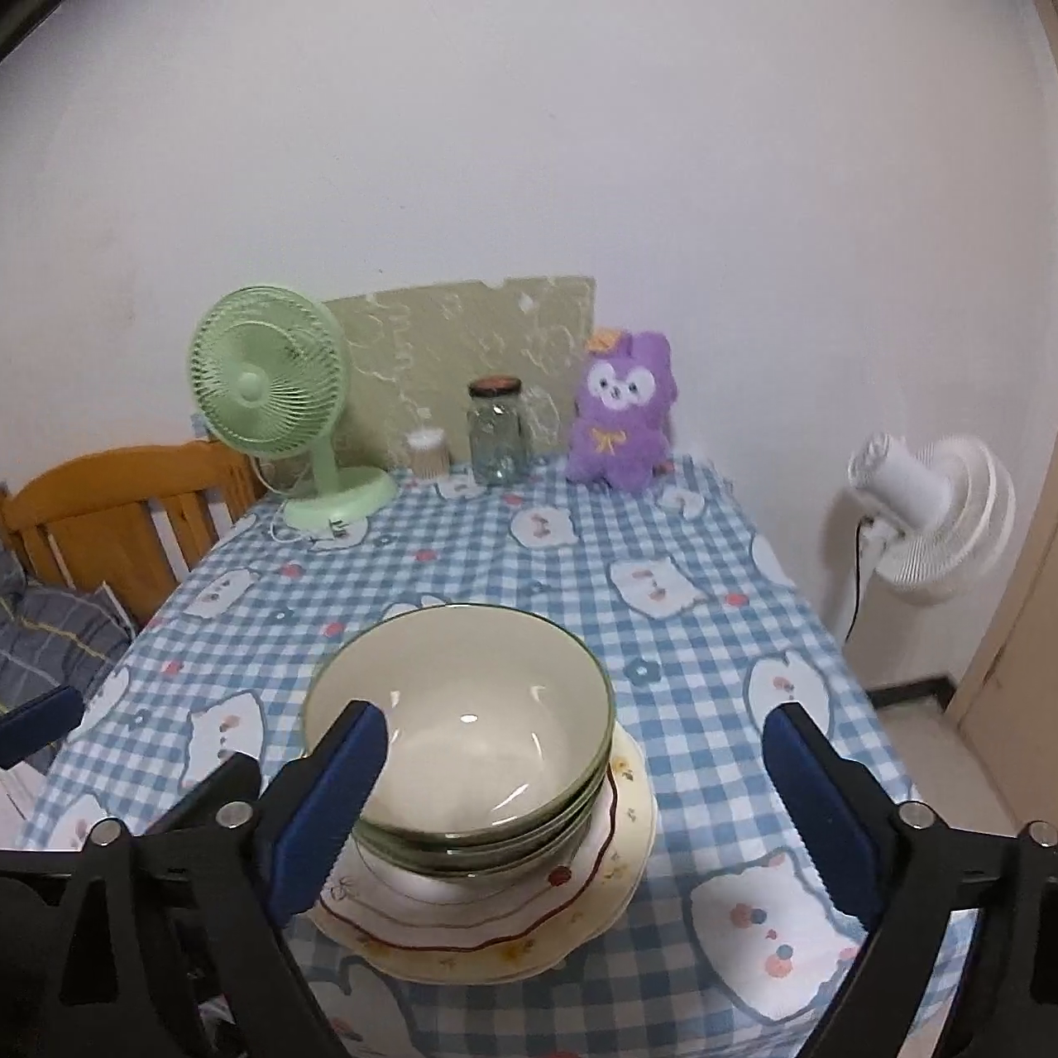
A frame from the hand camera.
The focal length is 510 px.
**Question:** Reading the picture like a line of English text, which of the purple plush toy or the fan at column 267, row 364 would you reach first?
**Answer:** the fan

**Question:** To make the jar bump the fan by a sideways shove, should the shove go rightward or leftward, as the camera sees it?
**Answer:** leftward

